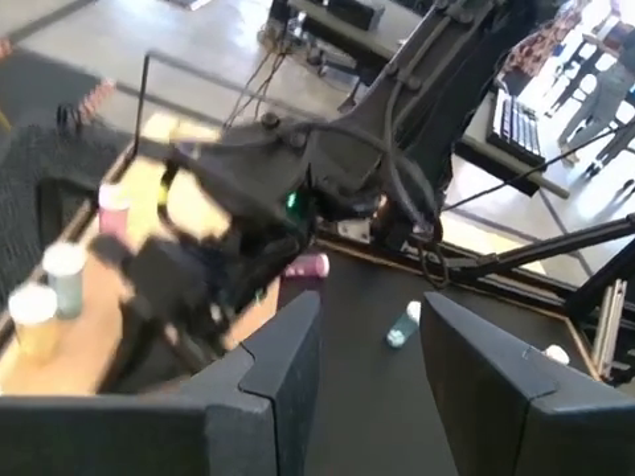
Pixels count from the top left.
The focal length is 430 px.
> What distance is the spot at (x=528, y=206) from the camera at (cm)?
roughly 309.0 cm
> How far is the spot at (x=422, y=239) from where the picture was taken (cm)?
roughly 66.4 cm
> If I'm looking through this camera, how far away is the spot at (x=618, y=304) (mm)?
roughly 657 mm
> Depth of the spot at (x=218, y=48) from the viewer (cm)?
roughly 310.0 cm
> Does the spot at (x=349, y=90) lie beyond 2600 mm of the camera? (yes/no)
yes
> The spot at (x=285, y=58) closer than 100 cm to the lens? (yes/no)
no
